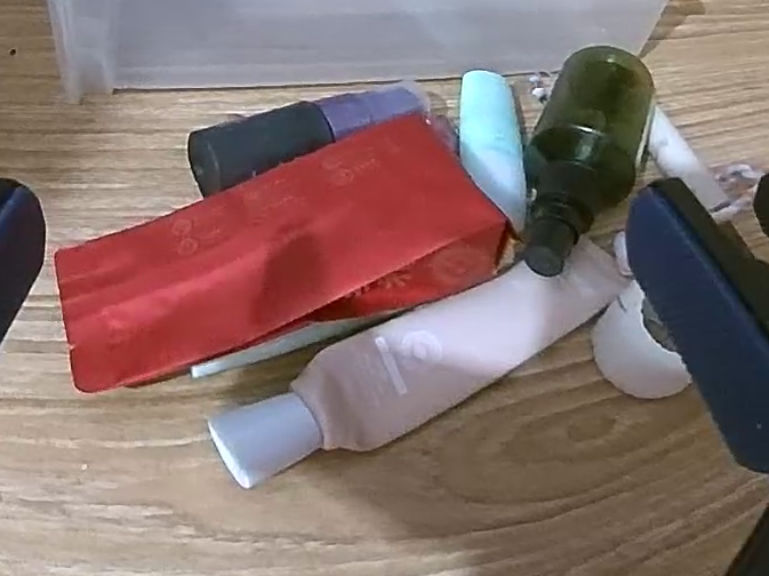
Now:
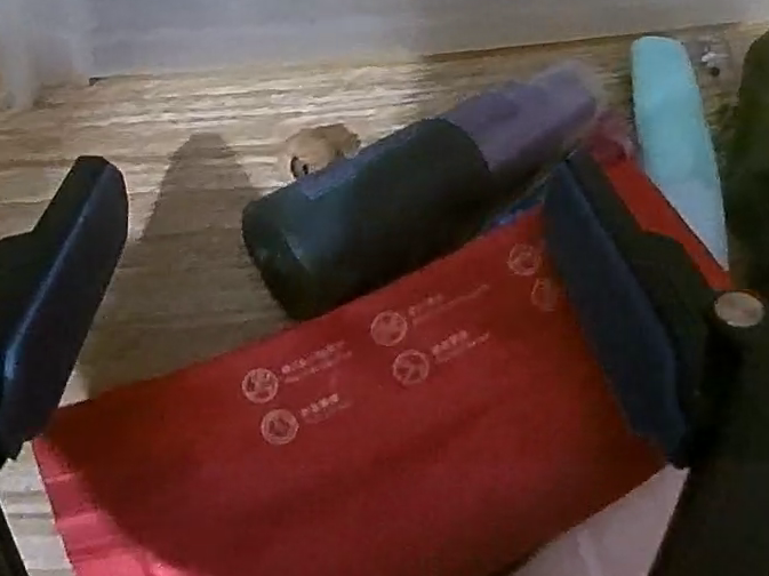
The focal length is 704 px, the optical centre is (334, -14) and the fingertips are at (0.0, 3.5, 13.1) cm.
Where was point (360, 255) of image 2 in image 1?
[245, 165]
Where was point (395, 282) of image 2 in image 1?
[260, 175]
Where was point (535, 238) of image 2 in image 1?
[343, 145]
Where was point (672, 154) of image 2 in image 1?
[480, 135]
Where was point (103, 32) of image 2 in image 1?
[123, 65]
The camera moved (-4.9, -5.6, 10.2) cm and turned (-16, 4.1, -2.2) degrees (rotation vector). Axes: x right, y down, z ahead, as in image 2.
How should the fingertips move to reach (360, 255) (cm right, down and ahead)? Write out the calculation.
Match in image 1: (245, 165)
Lens distortion: small
With the camera's turn undone = (245, 165) rotated by (16, -4.1, 2.2) degrees = (193, -39)
Parallax in y = -39 - 255 = -294 px
Pixels from centre = -39 - (-14) = -25 px
Depth = (focal length * move down - pixels from centre * move ahead) / parallax = (704 * (-5.6) - (-25) * 10.2) / (-294) = (-3942.4 - (-255)) / (-294) = -3687.4 / (-294) = 12.5 cm
Right of the camera: about 0.5 cm
Down from the camera: about 5.1 cm
Offset = (right, down, depth) - fingertips = (0.5, 5.1, 12.5) - (0.0, 3.5, 13.1) = (0.5, 1.6, -0.6) cm
Would the fingertips close on that exact spot? maybe
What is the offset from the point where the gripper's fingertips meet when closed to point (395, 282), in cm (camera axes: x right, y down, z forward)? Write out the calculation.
Match in image 1: (260, 175)
Lens distortion: large, but it has little effect on this depth
With the camera's turn undone = (260, 175) rotated by (16, -4.1, 2.2) degrees = (208, -29)
Parallax in y = -29 - 282 = -311 px
Pixels from centre = -29 - (-14) = -15 px
Depth = (focal length * move down - pixels from centre * move ahead) / parallax = (704 * (-5.6) - (-15) * 10.2) / (-311) = (-3942.4 - (-153)) / (-311) = -3789.4 / (-311) = 12.2 cm
Right of the camera: about 1.1 cm
Down from the camera: about 5.5 cm
Offset = (right, down, depth) - fingertips = (1.1, 5.5, 12.2) - (0.0, 3.5, 13.1) = (1.1, 2.0, -0.9) cm
Would the fingertips close on that exact spot? maybe
